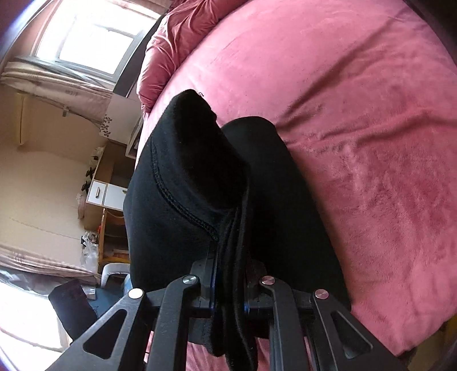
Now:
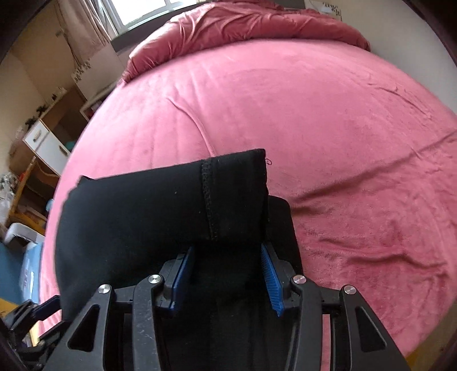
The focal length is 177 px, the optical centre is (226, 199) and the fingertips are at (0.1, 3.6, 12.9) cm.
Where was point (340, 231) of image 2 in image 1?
[338, 120]
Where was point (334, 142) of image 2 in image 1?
[303, 54]
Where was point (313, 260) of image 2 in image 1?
[321, 159]
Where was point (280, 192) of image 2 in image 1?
[270, 117]
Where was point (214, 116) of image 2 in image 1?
[212, 96]
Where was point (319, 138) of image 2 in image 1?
[289, 59]
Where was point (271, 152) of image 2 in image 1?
[256, 93]
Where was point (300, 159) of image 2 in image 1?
[278, 84]
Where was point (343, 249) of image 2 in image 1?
[348, 135]
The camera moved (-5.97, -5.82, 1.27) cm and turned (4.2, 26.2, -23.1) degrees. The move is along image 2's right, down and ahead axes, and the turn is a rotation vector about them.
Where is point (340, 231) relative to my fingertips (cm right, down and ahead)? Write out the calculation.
Match in image 1: (338, 120)
Lens distortion: large, but it mostly cancels out here
With the camera's turn undone = (338, 120) rotated by (-4.2, -26.2, 23.1) degrees = (260, 173)
Parallax in x = 260 - 340 = -80 px
Pixels from centre = 260 - 226 = 34 px
Depth = (focal length * move right - pixels from centre * move ahead) / parallax = (177 * (-5.97) - 34 * 1.27) / (-80) = (-1056.69 - 43.18) / (-80) = -1099.87 / (-80) = 13.7 cm
Right of the camera: about 10.5 cm
Down from the camera: about 3.1 cm
Offset = (right, down, depth) - fingertips = (10.5, 3.1, 13.7) - (0.1, 3.6, 12.9) = (10.4, -0.5, 0.8) cm
Would the fingertips close on that exact spot? no
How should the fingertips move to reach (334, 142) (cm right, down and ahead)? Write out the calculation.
Match in image 1: (303, 54)
Lens distortion: too large to triangulate
Depth: about 19.0 cm
Right of the camera: about 14.0 cm
Down from the camera: about -7.4 cm
Offset = (right, down, depth) - fingertips = (14.0, -7.4, 19.0) - (0.1, 3.6, 12.9) = (13.9, -11.0, 6.1) cm
Would the fingertips close on that exact spot? no
